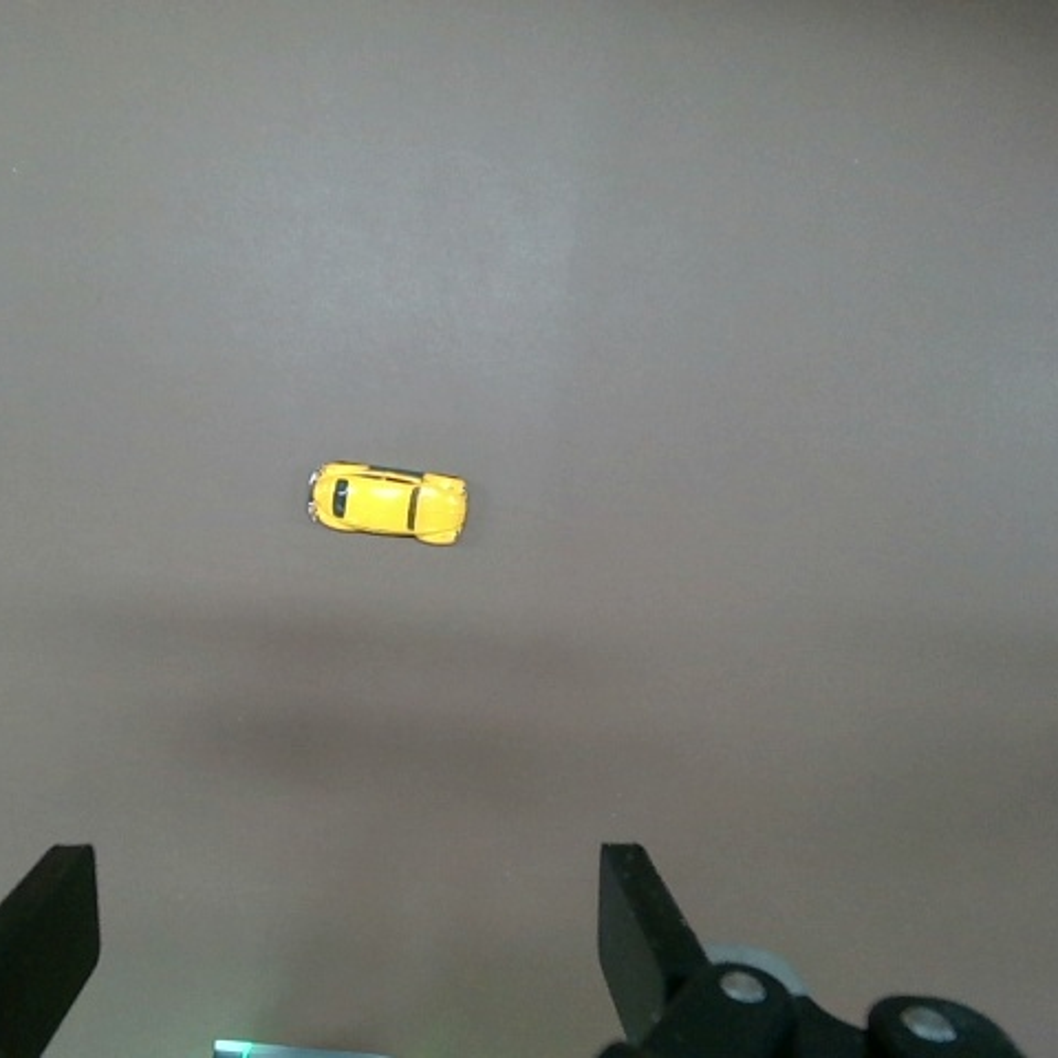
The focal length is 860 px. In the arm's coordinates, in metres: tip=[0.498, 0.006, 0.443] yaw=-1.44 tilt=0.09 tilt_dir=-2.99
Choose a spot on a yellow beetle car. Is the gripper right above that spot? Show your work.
Yellow beetle car: pixel (355, 497)
Where the gripper would land: (387, 519)
Error right in the picture ≈ -0.021 m
Error up in the picture ≈ 0.015 m
Picture right, in the arm's axes = (cos(yaw), sin(yaw)) = (cos(-1.44), sin(-1.44)) = (0.130, -0.991)
Picture up, in the arm's axes = (-sin(yaw), cos(yaw)) = (0.991, 0.130)
Move = error right × picture right + error up × picture up = -0.021 × (0.130, -0.991) + 0.015 × (0.991, 0.130) = (0.012, 0.023) m
Goal = tip + move = (0.498, 0.006) + (0.012, 0.023) = (0.510, 0.029) m
Distance to move = √(0.012² + 0.023²) = 0.026 m
Lined up (within 0.02 m)? 0.026 ≥ 0.02, so no
